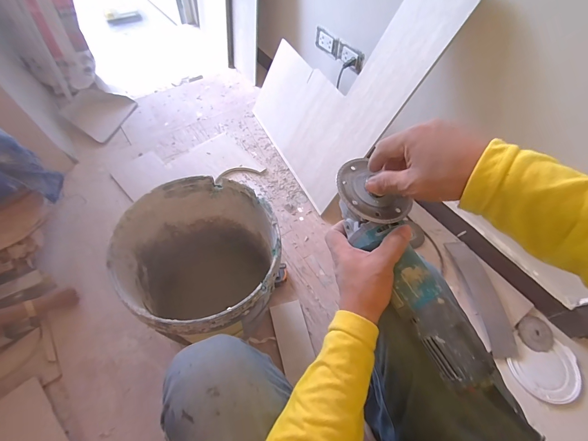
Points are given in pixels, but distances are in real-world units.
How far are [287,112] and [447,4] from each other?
1.860ft

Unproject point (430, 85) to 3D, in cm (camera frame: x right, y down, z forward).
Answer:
(36.5, -36.1, 81.3)

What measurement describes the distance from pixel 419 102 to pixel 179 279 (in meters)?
0.803

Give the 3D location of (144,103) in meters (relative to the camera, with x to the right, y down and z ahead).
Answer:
(-0.644, -0.507, 1.316)

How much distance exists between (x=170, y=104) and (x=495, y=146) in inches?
53.20

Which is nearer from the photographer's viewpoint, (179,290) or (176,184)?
(176,184)

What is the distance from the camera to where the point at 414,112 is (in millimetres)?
878

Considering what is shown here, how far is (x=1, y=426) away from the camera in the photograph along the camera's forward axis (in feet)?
2.105

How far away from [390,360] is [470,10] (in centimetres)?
68.8

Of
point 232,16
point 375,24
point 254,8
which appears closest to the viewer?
point 375,24

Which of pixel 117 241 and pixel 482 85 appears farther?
pixel 482 85

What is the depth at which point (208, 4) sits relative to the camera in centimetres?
168.8

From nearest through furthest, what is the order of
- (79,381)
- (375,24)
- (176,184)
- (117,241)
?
1. (117,241)
2. (176,184)
3. (79,381)
4. (375,24)

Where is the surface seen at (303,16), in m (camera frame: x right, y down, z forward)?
(0.036, -0.759, 1.133)

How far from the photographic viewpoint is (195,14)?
5.733 ft

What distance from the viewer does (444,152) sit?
279 mm

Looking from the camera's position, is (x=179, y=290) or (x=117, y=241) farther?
(x=179, y=290)

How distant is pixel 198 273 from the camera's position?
79.8 cm

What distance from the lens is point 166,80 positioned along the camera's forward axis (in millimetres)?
1471

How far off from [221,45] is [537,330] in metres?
1.818

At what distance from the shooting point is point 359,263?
352 millimetres

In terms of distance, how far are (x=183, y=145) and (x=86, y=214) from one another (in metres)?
0.418

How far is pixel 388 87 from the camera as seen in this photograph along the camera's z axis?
2.579 feet
